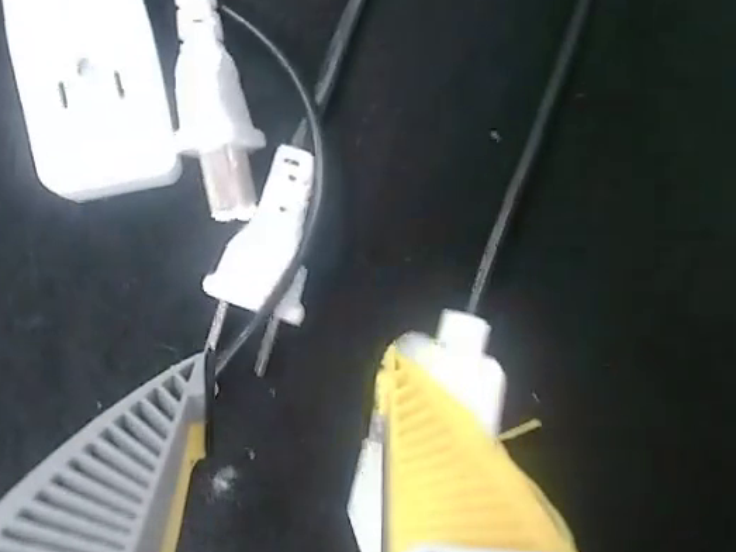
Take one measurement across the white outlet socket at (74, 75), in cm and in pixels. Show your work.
Actual span ≈ 3.0 cm
Opposite edges: (17, 88), (157, 58)
Span in pixels = sqrt((157 - 17)^2 + (88 - 58)^2) = 143 px
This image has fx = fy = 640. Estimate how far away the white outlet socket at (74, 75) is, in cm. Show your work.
Depth = focal length * actual span / span in pixels = 640 * 3.0 / 143 = 13.4 cm
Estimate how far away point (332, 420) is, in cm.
15.8
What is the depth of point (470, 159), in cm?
15.5
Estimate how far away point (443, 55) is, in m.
0.15
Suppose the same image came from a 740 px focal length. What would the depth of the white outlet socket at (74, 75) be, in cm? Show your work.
Depth = focal length * actual span / span in pixels = 740 * 3.0 / 143 = 15.5 cm
